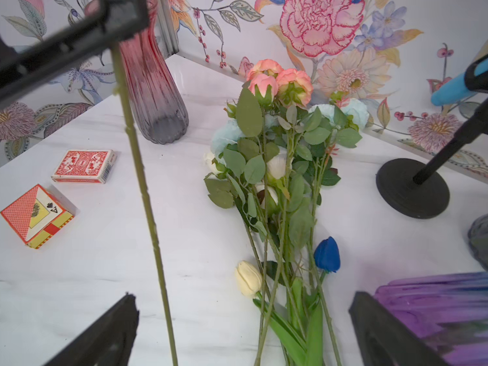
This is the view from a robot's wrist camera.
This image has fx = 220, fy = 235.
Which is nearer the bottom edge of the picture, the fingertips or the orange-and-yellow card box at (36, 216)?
The fingertips are closer to the bottom edge than the orange-and-yellow card box at (36, 216).
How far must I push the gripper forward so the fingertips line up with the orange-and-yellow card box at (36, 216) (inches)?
About 9.0 in.
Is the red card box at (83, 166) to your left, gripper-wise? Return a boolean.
true
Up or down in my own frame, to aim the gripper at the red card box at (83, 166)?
To aim directly at the red card box at (83, 166), the end effector must shift, in its own frame, down.
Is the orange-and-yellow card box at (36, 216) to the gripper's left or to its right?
Left!
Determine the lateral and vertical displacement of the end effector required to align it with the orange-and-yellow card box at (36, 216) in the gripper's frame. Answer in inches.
To line the gripper up with the orange-and-yellow card box at (36, 216) in its own frame, it should move 13.3 in left and 4.3 in down.
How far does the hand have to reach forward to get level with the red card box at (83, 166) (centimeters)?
The red card box at (83, 166) is 31.7 cm ahead.
